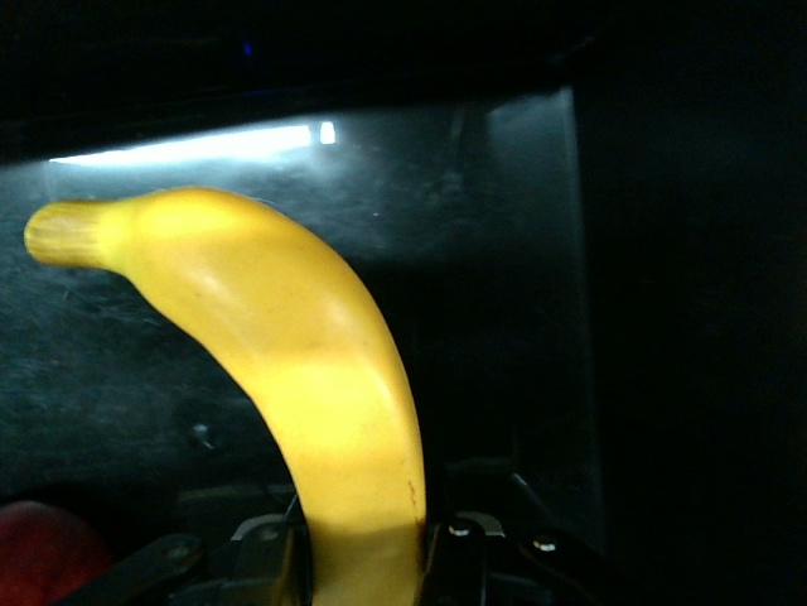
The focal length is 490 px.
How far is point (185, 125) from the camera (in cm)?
15.4
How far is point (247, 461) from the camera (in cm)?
17.9
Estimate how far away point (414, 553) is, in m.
0.126
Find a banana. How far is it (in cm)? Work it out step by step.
Position in the image: (315, 380)
Edges: (139, 197), (422, 546)
Apparent size = √((422 - 139)² + (546 - 197)²) = 449 px
True size ≈ 11.3 cm
Distance = focal length × true size / apparent size = 490 × 11.3 / 449 = 12.3 cm
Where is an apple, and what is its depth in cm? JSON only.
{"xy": [37, 551], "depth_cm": 13.7}
